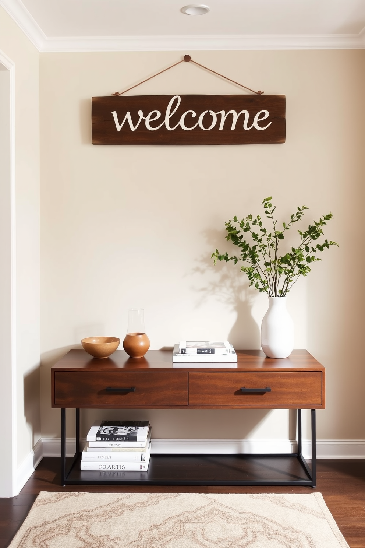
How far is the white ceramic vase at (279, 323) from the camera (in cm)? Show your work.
Edges: (277, 297), (277, 358)
Real size ≈ 34.7 cm
Size in the image = 358 - 297 = 61 px
Focal length ≈ 450 px
Distance = focal length × real size / size in the image = 450 × 34.7 / 61 = 256.0 cm
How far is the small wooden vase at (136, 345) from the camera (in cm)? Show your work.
Edges: (122, 344), (150, 344)
Real size ≈ 15.5 cm
Size in the image = 150 - 122 = 28 px
Distance = focal length × real size / size in the image = 450 × 15.5 / 28 = 249.1 cm
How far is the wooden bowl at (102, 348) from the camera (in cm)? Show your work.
Edges: (81, 343), (119, 343)
Real size ≈ 21.6 cm
Size in the image = 119 - 81 = 38 px
Distance = focal length × real size / size in the image = 450 × 21.6 / 38 = 255.8 cm
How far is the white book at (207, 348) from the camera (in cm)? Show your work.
Edges: (179, 347), (229, 347)
Real size ≈ 28.0 cm
Size in the image = 229 - 179 = 50 px
Distance = focal length × real size / size in the image = 450 × 28.0 / 50 = 252.0 cm
